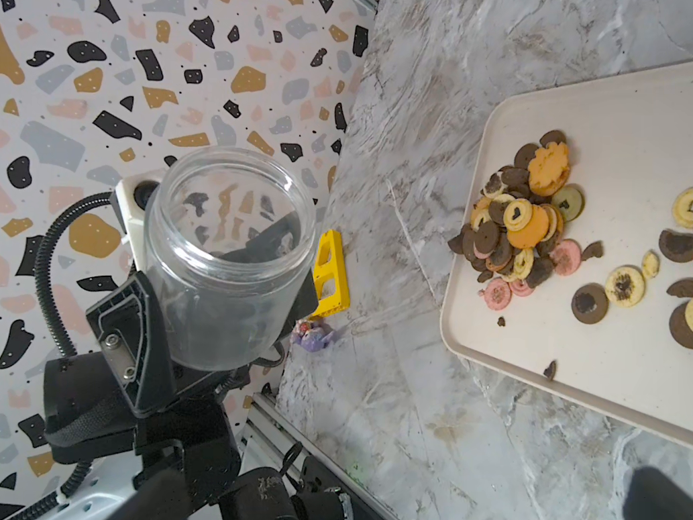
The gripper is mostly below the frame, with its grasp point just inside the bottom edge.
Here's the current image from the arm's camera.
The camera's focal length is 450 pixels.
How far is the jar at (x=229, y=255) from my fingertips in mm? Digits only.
161

